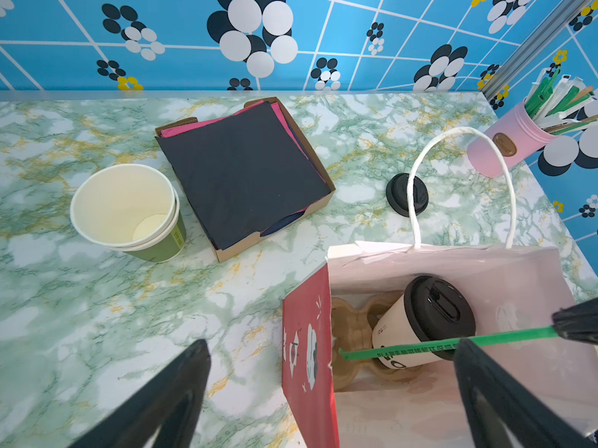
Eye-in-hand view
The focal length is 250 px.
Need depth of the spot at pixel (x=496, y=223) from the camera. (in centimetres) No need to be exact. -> Around 54 centimeters.
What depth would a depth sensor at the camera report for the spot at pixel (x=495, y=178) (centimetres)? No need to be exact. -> About 59 centimeters.
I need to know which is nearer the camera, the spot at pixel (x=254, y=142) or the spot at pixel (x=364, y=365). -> It looks like the spot at pixel (x=364, y=365) is nearer.
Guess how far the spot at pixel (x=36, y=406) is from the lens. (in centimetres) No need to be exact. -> I'd say 32 centimeters.
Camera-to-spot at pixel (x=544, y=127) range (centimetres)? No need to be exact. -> 45 centimeters from the camera.
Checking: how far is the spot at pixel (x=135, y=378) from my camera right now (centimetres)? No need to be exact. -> Its depth is about 34 centimeters.
